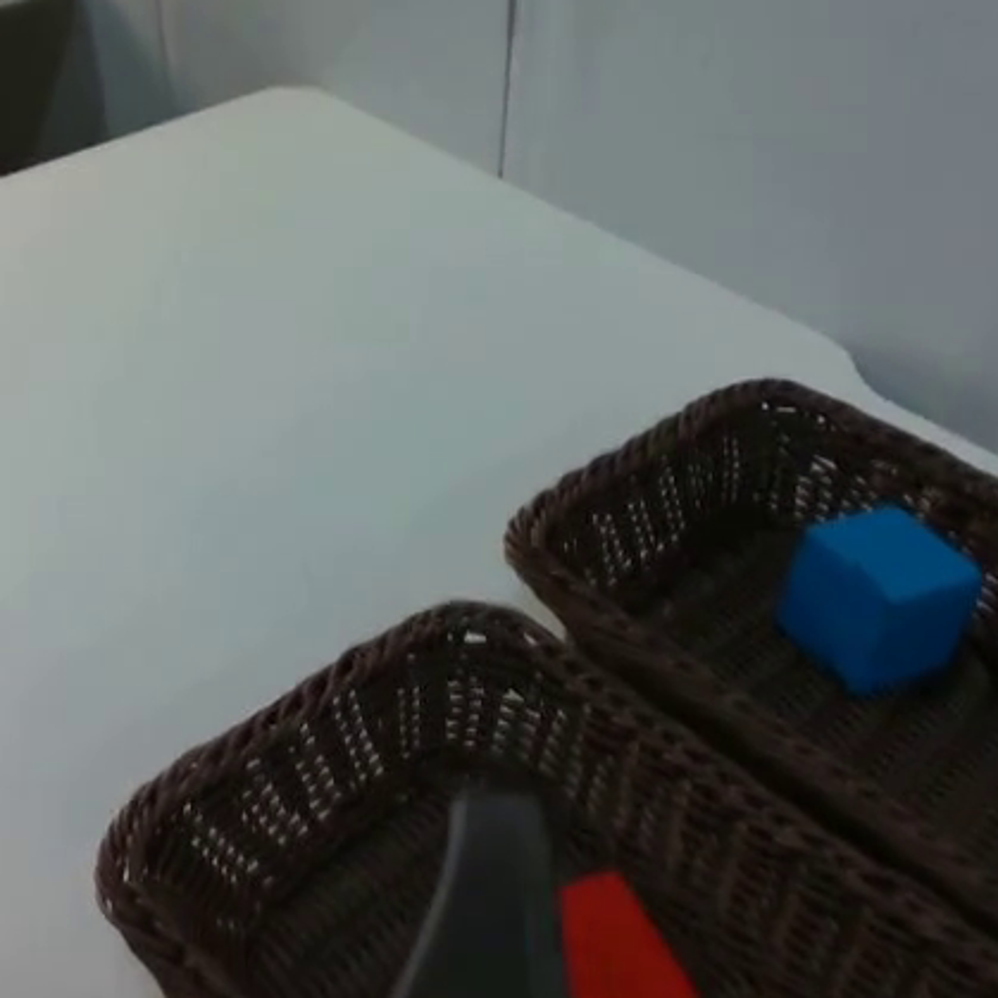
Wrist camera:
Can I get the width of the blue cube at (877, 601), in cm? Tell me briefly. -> Side to side, the width of the blue cube at (877, 601) is about 7.5 cm.
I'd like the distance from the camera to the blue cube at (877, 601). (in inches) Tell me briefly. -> The z-distance from the camera to the blue cube at (877, 601) is 21.7 in.
